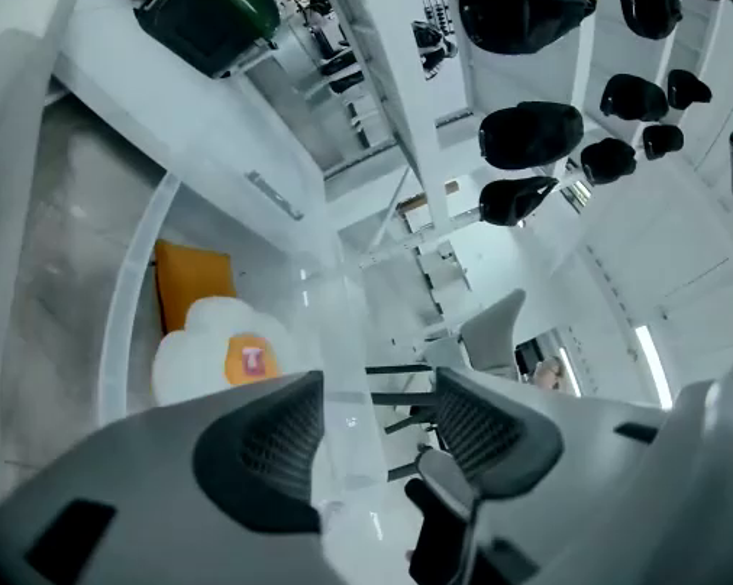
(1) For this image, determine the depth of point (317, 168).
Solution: Roughly 981 millimeters from the viewpoint.
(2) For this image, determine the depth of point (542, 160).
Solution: Roughly 335 millimeters from the viewpoint.
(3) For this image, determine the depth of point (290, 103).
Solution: Roughly 685 millimeters from the viewpoint.
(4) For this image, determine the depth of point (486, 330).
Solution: Roughly 660 millimeters from the viewpoint.
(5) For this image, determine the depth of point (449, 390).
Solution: Roughly 82 millimeters from the viewpoint.
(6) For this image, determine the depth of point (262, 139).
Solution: Roughly 575 millimeters from the viewpoint.
